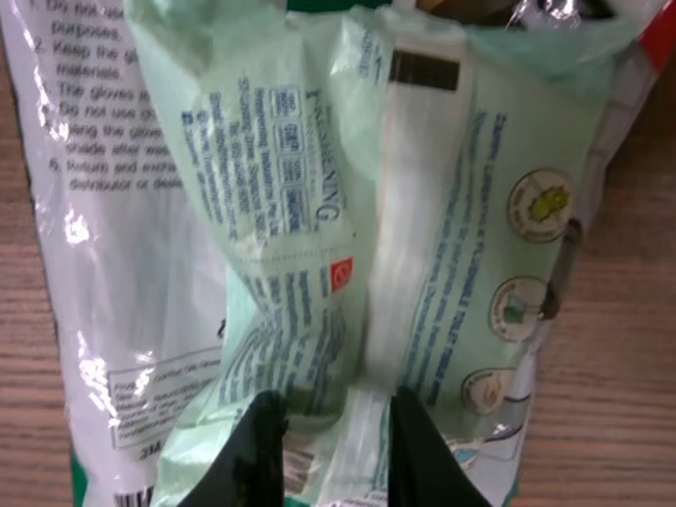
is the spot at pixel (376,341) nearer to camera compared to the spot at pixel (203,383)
Yes
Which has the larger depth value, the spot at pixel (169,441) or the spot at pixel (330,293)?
The spot at pixel (169,441)
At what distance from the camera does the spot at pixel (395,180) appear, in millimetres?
79 millimetres
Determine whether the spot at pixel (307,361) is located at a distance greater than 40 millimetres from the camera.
Yes
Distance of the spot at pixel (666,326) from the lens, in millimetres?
134 millimetres
